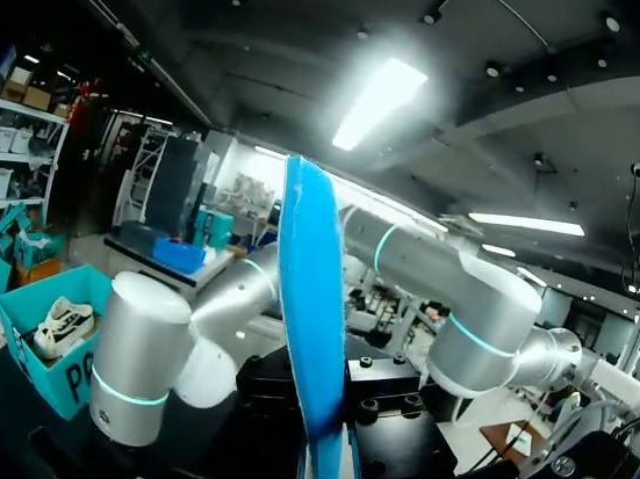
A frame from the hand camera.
What's farther from the viewpoint: the spot at pixel (356, 186) or the spot at pixel (297, 72)? spot at pixel (356, 186)
What's farther from the viewpoint: the spot at pixel (167, 67) or the spot at pixel (265, 153)? spot at pixel (265, 153)
What's farther from the viewpoint: the spot at pixel (428, 51) or the spot at pixel (271, 62)? spot at pixel (271, 62)
In this picture, how far from the camera is the spot at pixel (325, 43) in feet? 6.5
Taking depth into account, what's the distance between the spot at pixel (265, 153) and the spot at pixel (325, 43) in feet? 9.9
What distance separates the spot at pixel (297, 72) from the spot at pixel (167, 67) in feet? 6.4
